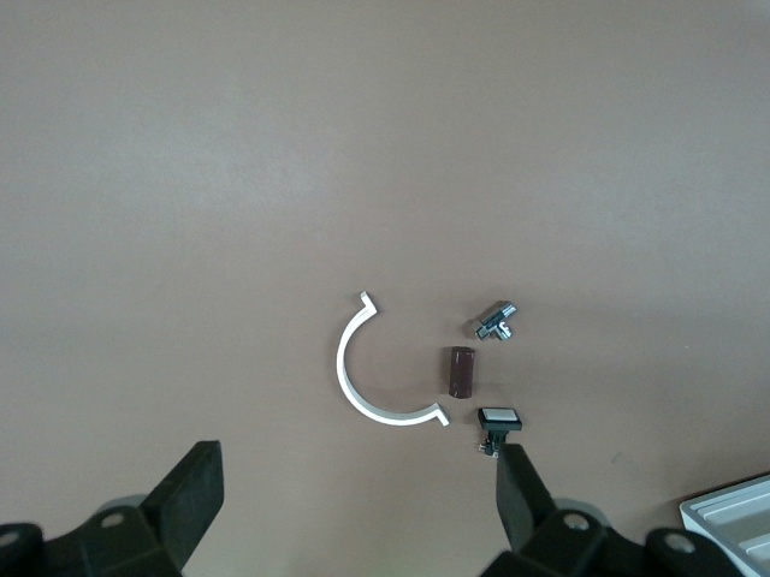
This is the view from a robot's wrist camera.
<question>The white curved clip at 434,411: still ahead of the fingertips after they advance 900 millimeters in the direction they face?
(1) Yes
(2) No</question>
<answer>2</answer>
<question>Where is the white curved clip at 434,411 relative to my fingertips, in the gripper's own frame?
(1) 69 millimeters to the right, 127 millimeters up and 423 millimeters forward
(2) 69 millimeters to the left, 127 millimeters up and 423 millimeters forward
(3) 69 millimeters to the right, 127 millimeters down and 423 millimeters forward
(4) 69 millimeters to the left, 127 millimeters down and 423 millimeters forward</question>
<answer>3</answer>
